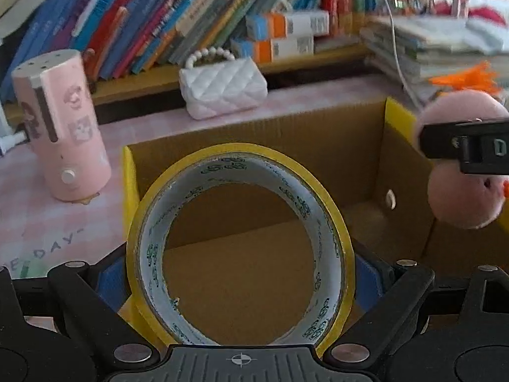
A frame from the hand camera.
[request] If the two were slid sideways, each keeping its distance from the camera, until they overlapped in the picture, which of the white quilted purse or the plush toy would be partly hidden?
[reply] The white quilted purse
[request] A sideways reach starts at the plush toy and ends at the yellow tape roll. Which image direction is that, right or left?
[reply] Left
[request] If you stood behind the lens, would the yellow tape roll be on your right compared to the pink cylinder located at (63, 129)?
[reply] Yes
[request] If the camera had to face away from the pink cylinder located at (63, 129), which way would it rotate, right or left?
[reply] Right
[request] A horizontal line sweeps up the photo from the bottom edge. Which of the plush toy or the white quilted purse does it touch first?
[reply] The plush toy
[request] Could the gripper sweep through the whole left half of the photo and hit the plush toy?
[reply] No
